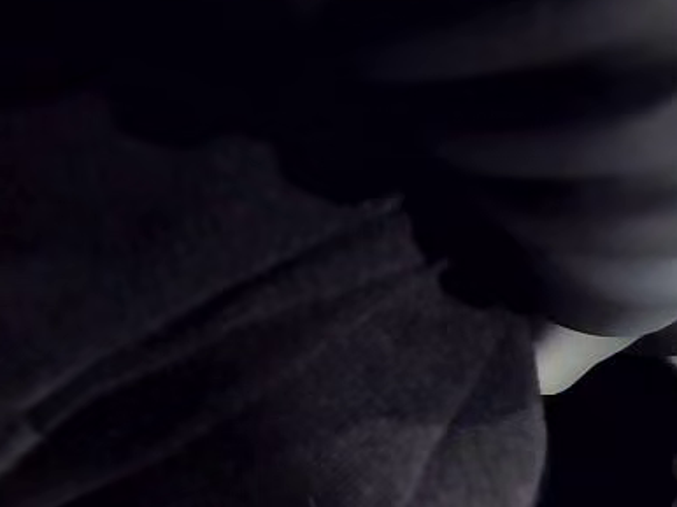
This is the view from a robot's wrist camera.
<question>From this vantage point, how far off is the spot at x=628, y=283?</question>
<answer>3.3 inches</answer>
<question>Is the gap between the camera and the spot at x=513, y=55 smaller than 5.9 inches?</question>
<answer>Yep</answer>
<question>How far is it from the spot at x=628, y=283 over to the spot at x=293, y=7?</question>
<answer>2.6 inches</answer>
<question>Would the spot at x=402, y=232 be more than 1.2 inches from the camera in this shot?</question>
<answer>Yep</answer>
